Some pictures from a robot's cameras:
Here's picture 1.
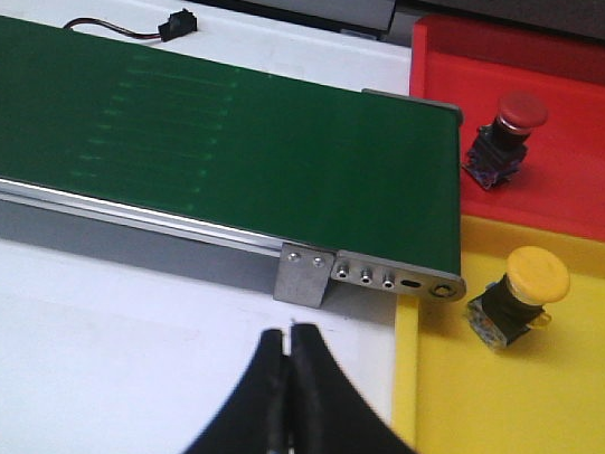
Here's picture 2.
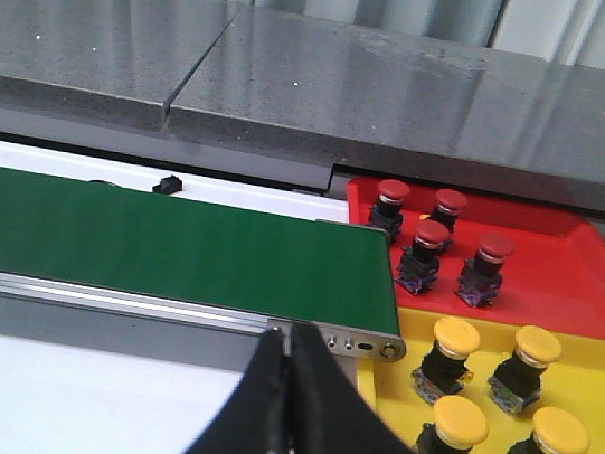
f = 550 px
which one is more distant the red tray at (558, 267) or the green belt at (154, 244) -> That's the red tray.
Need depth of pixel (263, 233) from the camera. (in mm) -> Maybe 538 mm.
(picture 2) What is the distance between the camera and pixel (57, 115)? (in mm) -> 701 mm.
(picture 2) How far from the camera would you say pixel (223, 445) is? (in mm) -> Estimated at 72 mm.
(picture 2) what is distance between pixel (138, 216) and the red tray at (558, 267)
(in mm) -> Roughly 510 mm.
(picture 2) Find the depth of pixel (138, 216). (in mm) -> Roughly 523 mm from the viewpoint.
